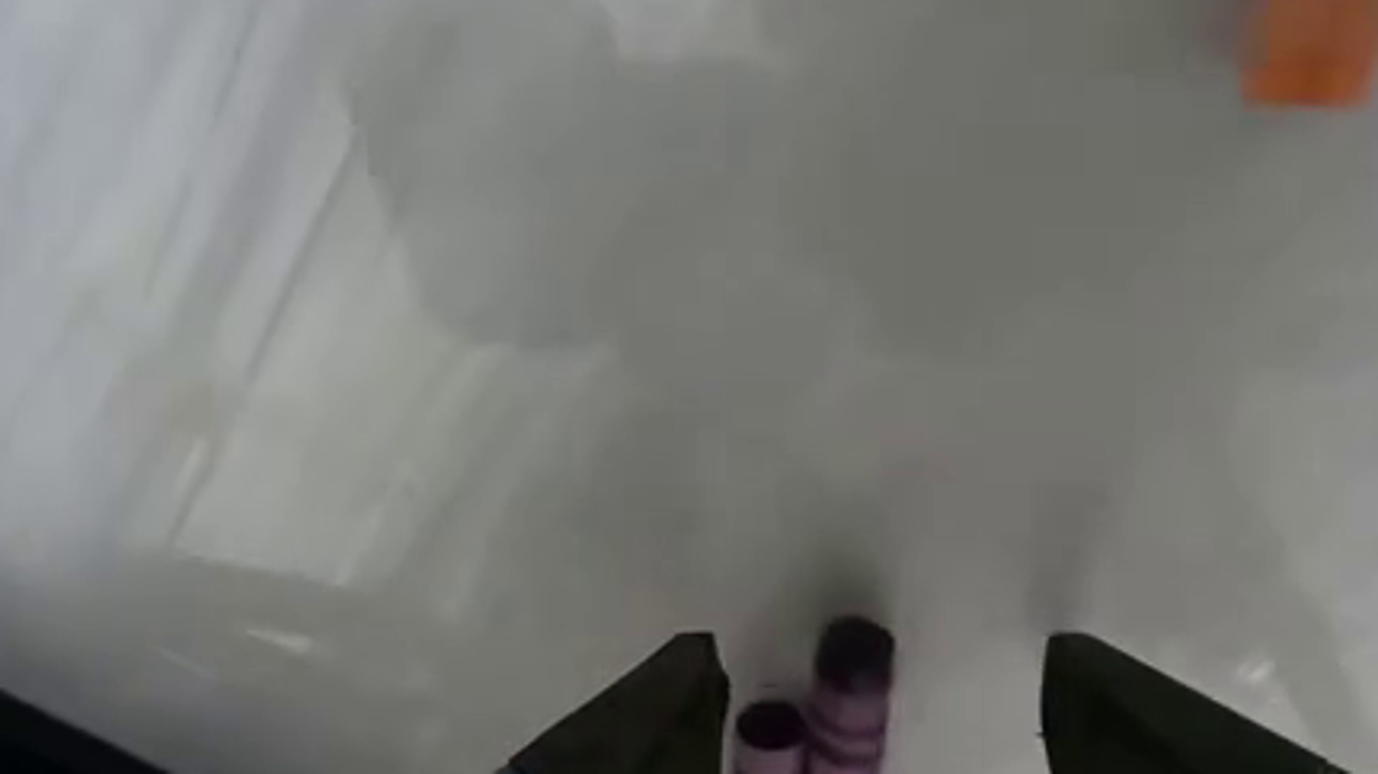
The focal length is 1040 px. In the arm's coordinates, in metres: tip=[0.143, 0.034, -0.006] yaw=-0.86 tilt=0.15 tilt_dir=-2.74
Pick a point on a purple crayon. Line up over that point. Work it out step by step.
Purple crayon: at (852, 660)
Spot straight below the gripper: (883, 682)
Gap right in the image ≈ -0.003 m
Gap up in the image ≈ 0.005 m
Image right, in the arm's axes = (cos(yaw), sin(yaw)) = (cos(-0.86), sin(-0.86)) = (0.652, -0.758)
Image up, in the arm's axes = (-sin(yaw), cos(yaw)) = (0.758, 0.652)
Move = gap right × image right + gap up × image up = -0.003 × (0.652, -0.758) + 0.005 × (0.758, 0.652) = (0.002, 0.006) m
New position = tip + move = (0.143, 0.034) + (0.002, 0.006) = (0.145, 0.040) m
Length of the move = √(0.002² + 0.006²) = 0.006 m
Lined up to begin with (within 0.02 m)? 0.006 < 0.02, so yes
